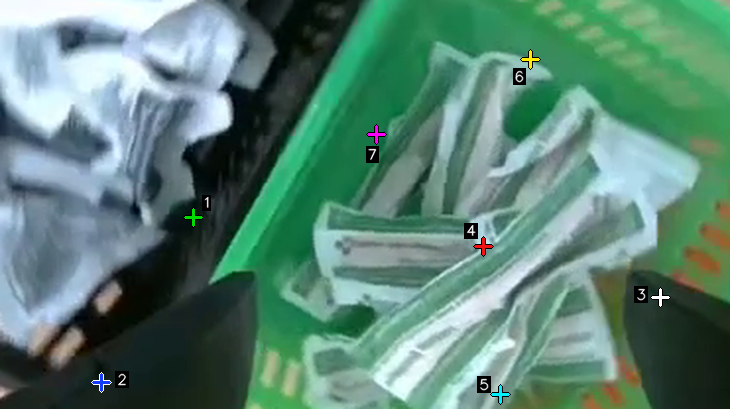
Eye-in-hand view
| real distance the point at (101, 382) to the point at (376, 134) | 12.6cm |
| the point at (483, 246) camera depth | 16.5cm |
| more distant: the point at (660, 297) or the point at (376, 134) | the point at (376, 134) |
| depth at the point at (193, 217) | 17.9cm |
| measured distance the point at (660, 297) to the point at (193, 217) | 12.5cm |
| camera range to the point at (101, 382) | 6.8cm |
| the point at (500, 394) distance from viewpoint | 16.9cm |
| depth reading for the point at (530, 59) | 17.9cm |
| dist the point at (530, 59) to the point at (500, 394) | 9.3cm |
